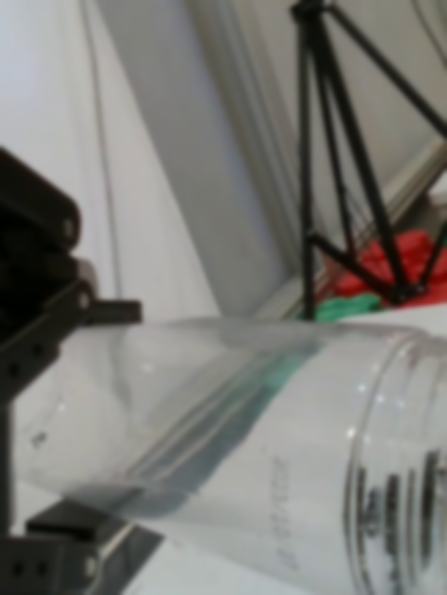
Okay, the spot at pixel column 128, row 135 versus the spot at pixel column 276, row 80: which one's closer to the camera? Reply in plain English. Between the spot at pixel column 128, row 135 and the spot at pixel column 276, row 80, the one closer to the camera is the spot at pixel column 128, row 135.
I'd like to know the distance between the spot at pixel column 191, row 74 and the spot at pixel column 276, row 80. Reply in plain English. Straight-line distance, the spot at pixel column 191, row 74 to the spot at pixel column 276, row 80: 7.0in.
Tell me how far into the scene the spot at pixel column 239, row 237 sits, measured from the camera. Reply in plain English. The spot at pixel column 239, row 237 appears at a camera distance of 42.4in.
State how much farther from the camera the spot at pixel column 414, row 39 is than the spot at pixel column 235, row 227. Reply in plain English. The spot at pixel column 414, row 39 is farther from the camera than the spot at pixel column 235, row 227 by 38.9in.
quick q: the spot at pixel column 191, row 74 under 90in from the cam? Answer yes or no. Yes.
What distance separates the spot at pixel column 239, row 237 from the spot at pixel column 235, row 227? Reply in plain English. The real-world distance between the spot at pixel column 239, row 237 and the spot at pixel column 235, row 227 is approximately 0.8in.
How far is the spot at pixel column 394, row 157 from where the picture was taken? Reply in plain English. The camera depth at the spot at pixel column 394, row 157 is 70.7in.
